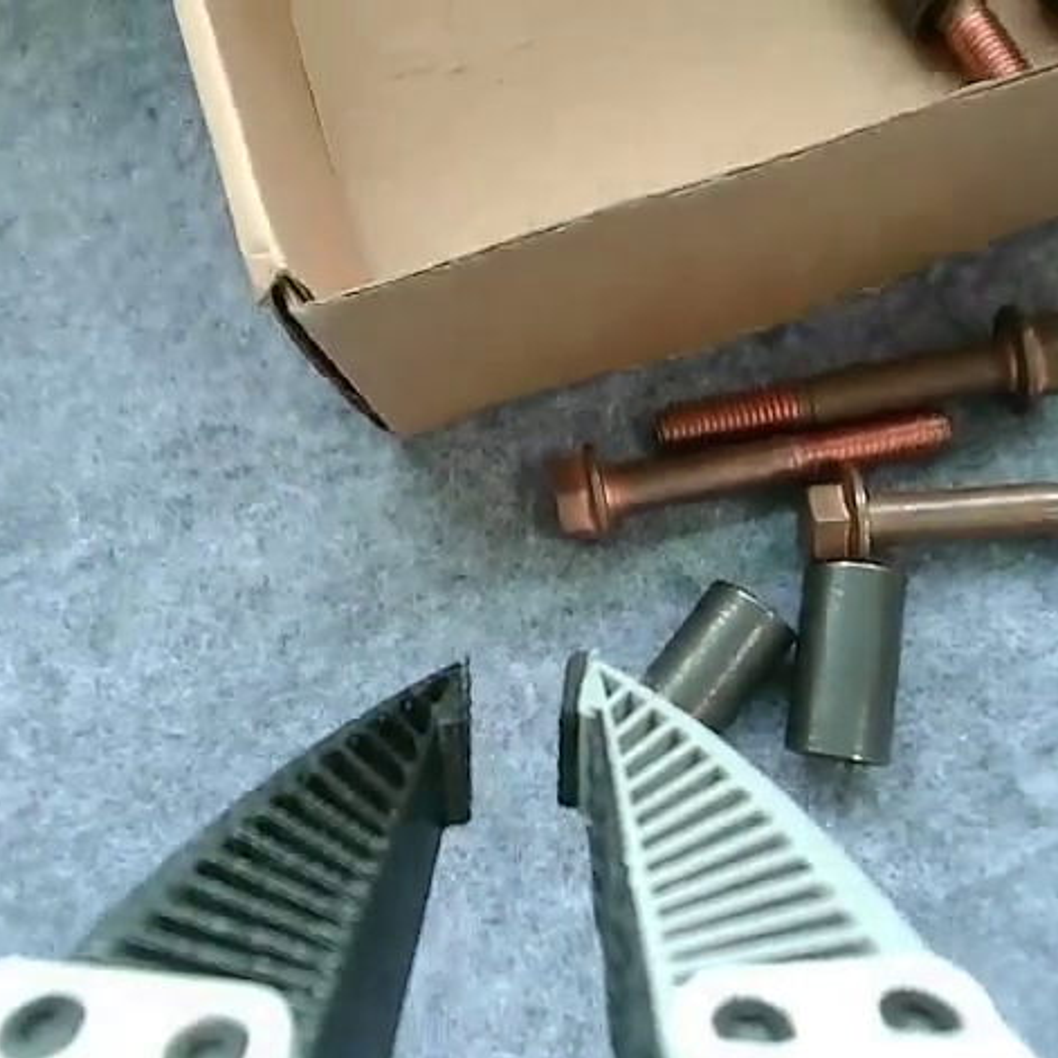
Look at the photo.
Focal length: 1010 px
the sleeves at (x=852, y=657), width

My estimate is 0.7 in.

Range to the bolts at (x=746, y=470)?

The camera is 7.4 in from the bolts at (x=746, y=470).

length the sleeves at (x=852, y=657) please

Looks like 1.3 in.

